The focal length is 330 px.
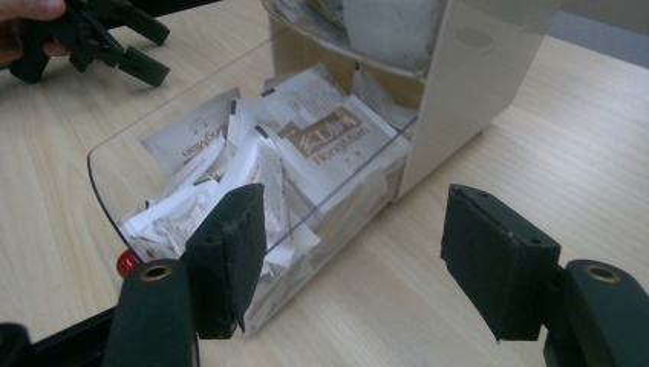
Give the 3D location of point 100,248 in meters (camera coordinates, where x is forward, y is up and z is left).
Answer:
(0.207, -0.041, 0.140)

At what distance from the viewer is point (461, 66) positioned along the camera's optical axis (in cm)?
16.3

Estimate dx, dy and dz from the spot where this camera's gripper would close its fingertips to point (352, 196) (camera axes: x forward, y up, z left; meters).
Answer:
(0.054, 0.000, -0.006)

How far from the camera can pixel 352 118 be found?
0.645ft

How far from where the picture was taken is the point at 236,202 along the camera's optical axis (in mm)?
86

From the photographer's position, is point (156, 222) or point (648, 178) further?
point (648, 178)

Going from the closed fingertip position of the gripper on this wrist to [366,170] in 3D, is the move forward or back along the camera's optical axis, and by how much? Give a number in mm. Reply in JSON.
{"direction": "forward", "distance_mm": 57}

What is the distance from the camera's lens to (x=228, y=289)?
70mm

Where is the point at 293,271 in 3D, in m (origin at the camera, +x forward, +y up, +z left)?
(0.165, -0.044, 0.015)

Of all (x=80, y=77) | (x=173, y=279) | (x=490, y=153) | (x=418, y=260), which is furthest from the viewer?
(x=80, y=77)

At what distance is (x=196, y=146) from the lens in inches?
8.52

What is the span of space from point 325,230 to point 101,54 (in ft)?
0.852

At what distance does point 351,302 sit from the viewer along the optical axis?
0.186 meters

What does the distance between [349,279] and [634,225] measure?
7.89 inches

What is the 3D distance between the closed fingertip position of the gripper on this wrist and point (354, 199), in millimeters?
55

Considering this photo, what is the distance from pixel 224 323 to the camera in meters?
0.071

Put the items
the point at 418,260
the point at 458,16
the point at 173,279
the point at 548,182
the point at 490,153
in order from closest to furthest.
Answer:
the point at 173,279, the point at 458,16, the point at 418,260, the point at 548,182, the point at 490,153

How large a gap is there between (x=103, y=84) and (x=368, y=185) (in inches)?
12.17

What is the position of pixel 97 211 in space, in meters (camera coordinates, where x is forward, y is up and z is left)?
(0.227, -0.020, 0.155)

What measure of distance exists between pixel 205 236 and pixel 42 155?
279 mm

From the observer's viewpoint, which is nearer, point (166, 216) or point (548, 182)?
point (166, 216)

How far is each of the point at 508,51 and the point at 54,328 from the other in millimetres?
299

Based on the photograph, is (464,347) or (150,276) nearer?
(150,276)

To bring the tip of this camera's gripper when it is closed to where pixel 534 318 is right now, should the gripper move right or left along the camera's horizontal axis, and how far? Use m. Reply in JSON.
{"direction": "right", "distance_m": 0.037}

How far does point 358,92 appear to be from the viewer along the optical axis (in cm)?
21.3

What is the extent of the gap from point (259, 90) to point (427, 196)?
5.51 inches

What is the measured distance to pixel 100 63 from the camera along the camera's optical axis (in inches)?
14.07
